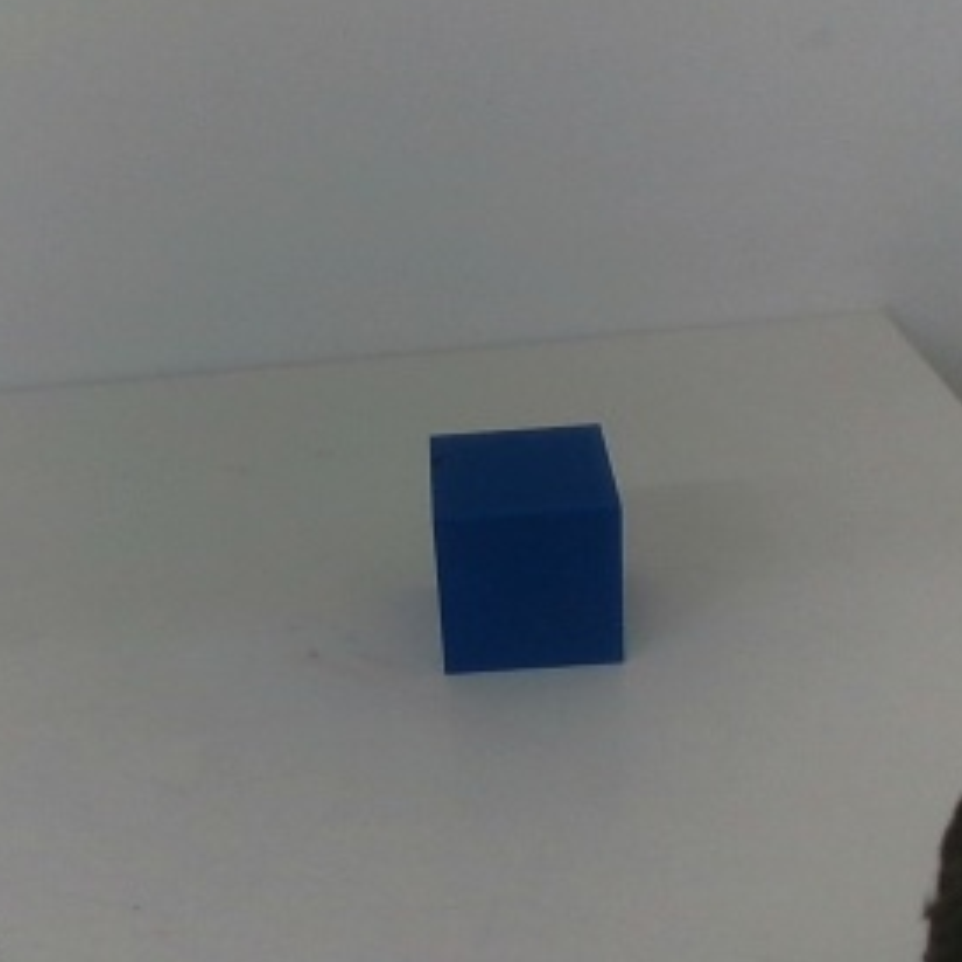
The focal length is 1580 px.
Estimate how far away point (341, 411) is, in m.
0.625
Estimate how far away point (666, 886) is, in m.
0.367
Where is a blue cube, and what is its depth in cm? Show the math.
Pixel: (526, 505)
Edge pixels: (521, 433), (537, 666)
Size in the image = √((537 - 521)² + (666 - 433)²) = 234 px
Physical size ≈ 6.9 cm
Distance = focal length × physical size / size in the image = 1580 × 6.9 / 234 = 46.6 cm
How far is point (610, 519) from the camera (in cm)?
42.8
